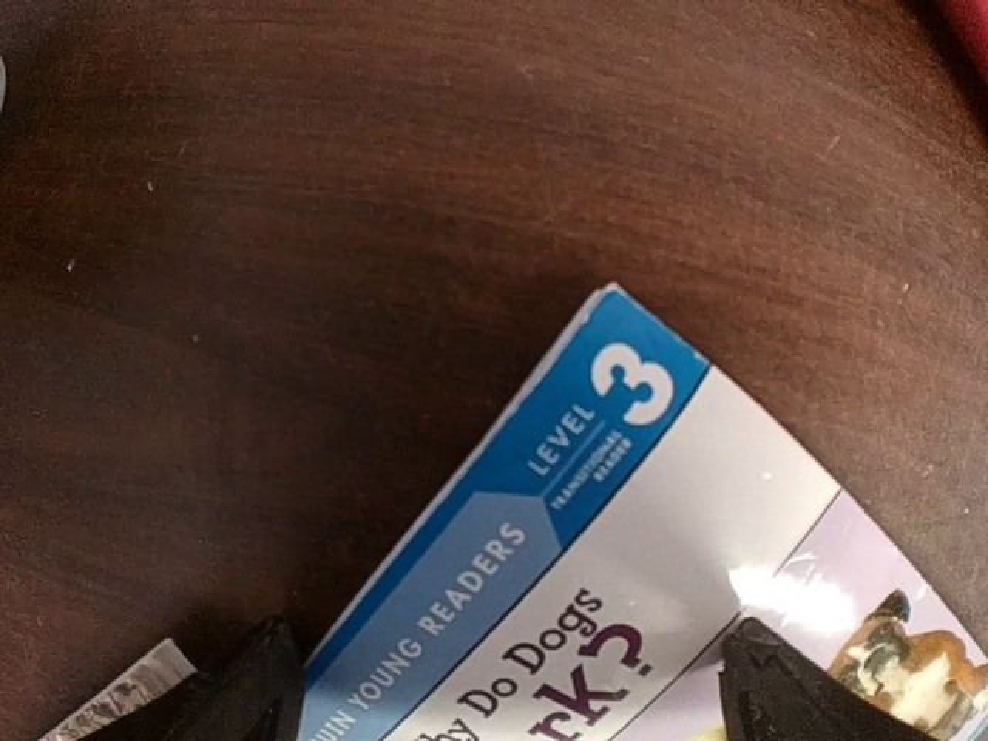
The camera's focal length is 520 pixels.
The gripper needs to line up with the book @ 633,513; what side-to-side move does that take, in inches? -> 0.8 in to the right
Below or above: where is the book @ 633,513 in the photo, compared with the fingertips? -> above
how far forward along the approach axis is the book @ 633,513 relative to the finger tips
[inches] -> roughly 0.3 in
